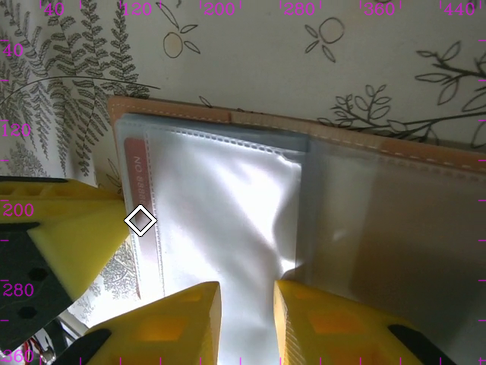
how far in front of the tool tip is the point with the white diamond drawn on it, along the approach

Something like 3.6 centimetres.

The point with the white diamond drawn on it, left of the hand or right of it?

Left, I think.

